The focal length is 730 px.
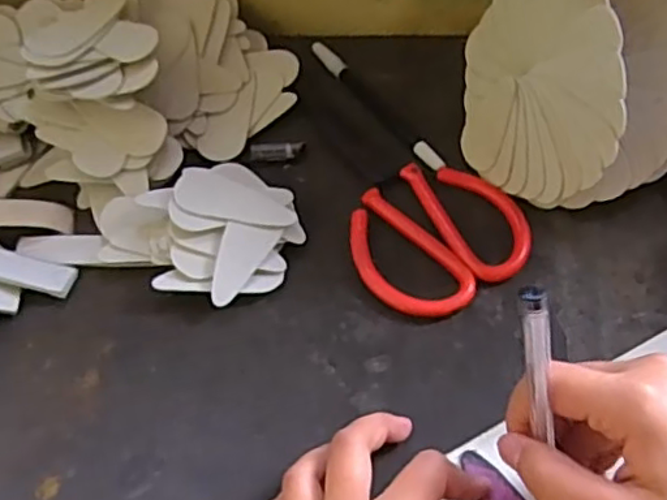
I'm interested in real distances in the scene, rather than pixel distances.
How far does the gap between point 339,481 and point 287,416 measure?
65 mm

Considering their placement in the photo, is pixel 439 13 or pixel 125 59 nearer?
pixel 125 59

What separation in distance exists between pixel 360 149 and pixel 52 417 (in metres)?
0.24

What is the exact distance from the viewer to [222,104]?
0.48 m

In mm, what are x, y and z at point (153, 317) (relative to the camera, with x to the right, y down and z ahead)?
(-100, 37, 411)

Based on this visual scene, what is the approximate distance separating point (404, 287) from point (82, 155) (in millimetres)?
210

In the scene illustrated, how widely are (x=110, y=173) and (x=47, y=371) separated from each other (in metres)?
0.12

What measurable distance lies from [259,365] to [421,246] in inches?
4.49

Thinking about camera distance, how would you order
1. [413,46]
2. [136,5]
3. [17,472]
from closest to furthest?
1. [17,472]
2. [136,5]
3. [413,46]

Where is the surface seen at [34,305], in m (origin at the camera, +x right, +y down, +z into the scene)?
(-0.171, 0.031, 0.426)

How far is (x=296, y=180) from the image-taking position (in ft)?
1.50

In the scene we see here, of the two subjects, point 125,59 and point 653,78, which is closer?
point 653,78

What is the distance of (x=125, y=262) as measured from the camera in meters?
0.43

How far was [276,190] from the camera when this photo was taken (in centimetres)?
43.5

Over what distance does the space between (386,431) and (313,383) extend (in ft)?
0.18

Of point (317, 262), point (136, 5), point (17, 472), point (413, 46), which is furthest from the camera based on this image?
point (413, 46)

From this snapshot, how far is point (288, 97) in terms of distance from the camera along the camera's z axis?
0.49 m

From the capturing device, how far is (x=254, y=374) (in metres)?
0.39

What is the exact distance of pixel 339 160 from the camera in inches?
18.33

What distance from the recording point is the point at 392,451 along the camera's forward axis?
1.159 feet

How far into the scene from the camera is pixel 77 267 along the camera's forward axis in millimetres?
436

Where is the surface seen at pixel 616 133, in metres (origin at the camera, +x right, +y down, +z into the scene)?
(0.141, -0.058, 0.353)
